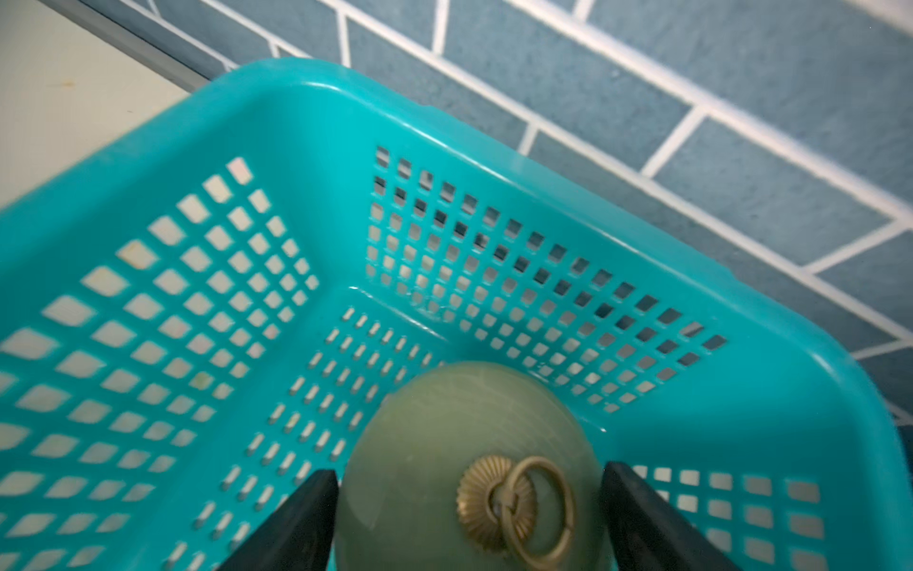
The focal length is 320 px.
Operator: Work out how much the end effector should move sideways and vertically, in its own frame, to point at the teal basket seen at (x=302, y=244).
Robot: 80 mm to the left, then 36 mm up
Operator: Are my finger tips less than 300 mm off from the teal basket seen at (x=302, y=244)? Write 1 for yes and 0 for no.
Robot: 1
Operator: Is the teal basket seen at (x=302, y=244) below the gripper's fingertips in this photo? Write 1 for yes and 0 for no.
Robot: 0
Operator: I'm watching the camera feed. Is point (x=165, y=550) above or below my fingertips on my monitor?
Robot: below
